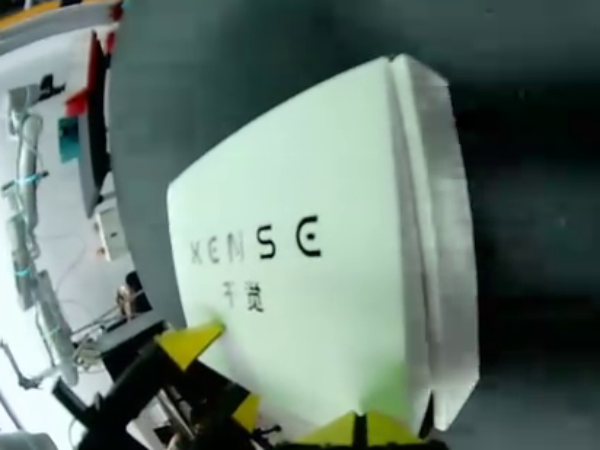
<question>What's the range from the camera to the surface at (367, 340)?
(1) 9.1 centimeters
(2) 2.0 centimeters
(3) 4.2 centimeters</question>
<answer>1</answer>
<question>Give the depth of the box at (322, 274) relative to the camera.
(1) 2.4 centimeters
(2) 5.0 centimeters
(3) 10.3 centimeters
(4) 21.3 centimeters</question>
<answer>3</answer>
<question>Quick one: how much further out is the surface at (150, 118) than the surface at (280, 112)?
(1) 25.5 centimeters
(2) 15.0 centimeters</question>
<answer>1</answer>
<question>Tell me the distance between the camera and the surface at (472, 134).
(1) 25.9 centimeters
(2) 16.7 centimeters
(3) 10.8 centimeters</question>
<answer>3</answer>
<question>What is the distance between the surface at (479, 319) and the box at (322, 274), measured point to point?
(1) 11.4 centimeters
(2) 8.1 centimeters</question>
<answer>2</answer>
